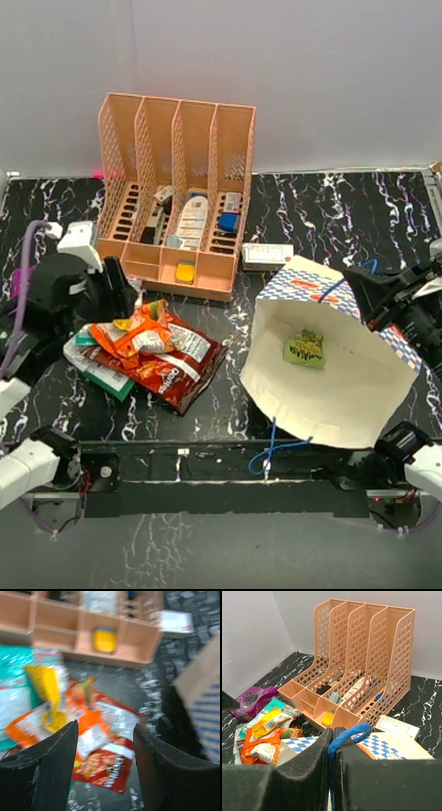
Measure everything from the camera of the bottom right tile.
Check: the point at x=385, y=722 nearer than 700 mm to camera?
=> Yes
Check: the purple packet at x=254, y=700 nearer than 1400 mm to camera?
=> Yes
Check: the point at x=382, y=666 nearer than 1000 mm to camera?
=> Yes
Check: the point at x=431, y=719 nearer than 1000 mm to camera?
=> Yes
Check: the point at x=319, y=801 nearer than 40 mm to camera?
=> No
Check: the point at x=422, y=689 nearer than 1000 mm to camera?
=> Yes
